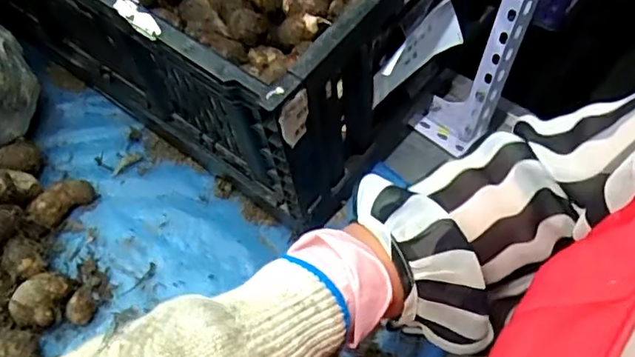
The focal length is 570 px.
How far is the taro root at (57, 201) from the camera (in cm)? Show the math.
Endpoints: (32, 221), (88, 181)
True size ≈ 7.0 cm
Apparent size = √((88 − 32)² + (221 − 181)²) = 69 px
Depth = focal length × true size ÷ apparent size = 570 × 7.0 ÷ 69 = 57.8 cm
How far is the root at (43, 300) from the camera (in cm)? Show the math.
Endpoints: (52, 272), (21, 326)
True size ≈ 5.7 cm
Apparent size = √((52 − 21)² + (326 − 272)²) = 62 px
Depth = focal length × true size ÷ apparent size = 570 × 5.7 ÷ 62 = 52.4 cm
